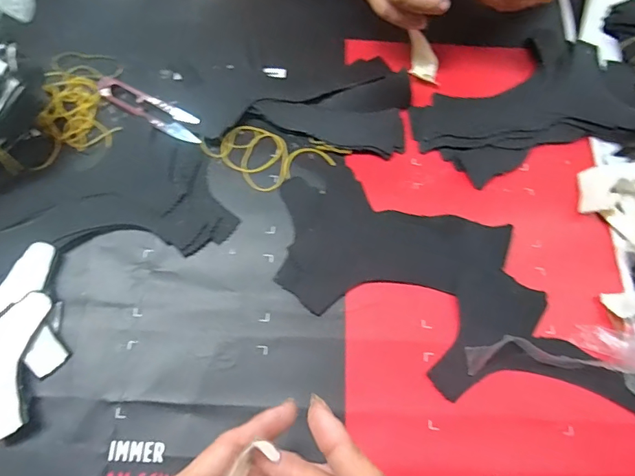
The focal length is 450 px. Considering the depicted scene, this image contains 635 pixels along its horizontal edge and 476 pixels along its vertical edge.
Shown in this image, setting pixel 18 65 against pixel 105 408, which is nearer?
pixel 105 408

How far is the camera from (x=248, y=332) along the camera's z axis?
33.4 cm

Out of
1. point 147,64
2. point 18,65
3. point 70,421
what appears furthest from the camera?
point 147,64

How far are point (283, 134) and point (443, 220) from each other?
0.509 feet

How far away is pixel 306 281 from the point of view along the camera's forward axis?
347 millimetres

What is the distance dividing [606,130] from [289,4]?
0.320 meters

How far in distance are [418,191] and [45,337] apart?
309 mm

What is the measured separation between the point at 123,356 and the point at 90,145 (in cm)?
18.1

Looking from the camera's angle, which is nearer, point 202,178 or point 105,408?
point 105,408

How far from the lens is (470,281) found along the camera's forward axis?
357 millimetres

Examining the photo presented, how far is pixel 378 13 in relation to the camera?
389 mm

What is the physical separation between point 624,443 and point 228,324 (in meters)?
0.292

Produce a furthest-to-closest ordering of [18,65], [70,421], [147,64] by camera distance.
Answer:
[147,64] → [18,65] → [70,421]

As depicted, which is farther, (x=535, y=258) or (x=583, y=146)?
(x=583, y=146)

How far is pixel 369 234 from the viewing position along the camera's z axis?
14.26 inches

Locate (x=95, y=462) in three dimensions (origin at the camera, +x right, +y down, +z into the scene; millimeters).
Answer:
(-149, 151, 295)

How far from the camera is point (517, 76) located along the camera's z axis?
17.00 inches

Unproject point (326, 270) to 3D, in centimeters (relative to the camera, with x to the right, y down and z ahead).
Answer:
(0.7, 2.5, 35.1)

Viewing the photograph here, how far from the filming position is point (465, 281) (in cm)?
35.7

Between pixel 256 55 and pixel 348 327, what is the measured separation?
0.861ft

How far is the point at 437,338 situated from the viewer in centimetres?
34.1

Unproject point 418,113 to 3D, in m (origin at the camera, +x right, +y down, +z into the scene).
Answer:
(0.091, -0.113, 0.407)

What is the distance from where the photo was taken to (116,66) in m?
0.403
